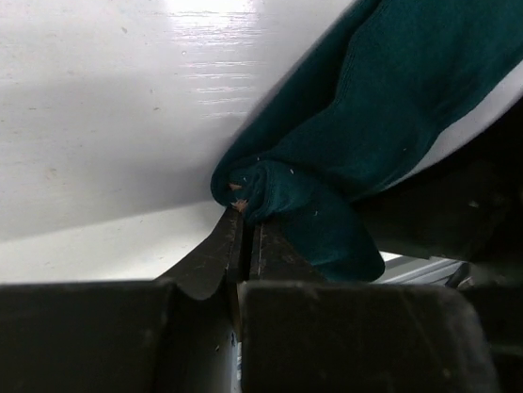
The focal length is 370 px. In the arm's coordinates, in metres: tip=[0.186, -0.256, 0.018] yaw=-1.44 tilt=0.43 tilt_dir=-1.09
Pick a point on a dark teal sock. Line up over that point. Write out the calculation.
Dark teal sock: at (457, 10)
Going straight down, the gripper lands at: (242, 192)
Offset right in the image ≈ 0.079 m
Offset up in the image ≈ 0.067 m
Image right, in the arm's axes = (cos(yaw), sin(yaw)) = (cos(-1.44), sin(-1.44)) = (0.130, -0.991)
Image up, in the arm's axes = (-sin(yaw), cos(yaw)) = (0.991, 0.130)
Move = offset right · image right + offset up · image up = 0.079 · (0.130, -0.991) + 0.067 · (0.991, 0.130) = (0.077, -0.070) m
Target = tip + move = (0.186, -0.256) + (0.077, -0.070) = (0.263, -0.326) m
Distance to move = √(0.077² + (-0.070)²) = 0.104 m
Lined up before the move (within 0.02 m)? 0.104 ≥ 0.02, so no
